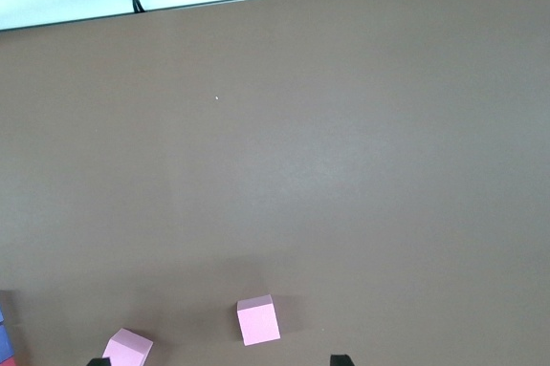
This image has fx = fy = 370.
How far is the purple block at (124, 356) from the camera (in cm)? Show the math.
Physical span ≈ 6.5 cm
Opposite edges: (106, 348), (142, 364)
Apparent span = √((142 - 106)² + (364 - 348)²) = 39 px
Depth = focal length · physical span / apparent span = 370 · 6.5 / 39 = 61.7 cm
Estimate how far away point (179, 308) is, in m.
0.666
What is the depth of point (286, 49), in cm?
64.1
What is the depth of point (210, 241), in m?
0.659
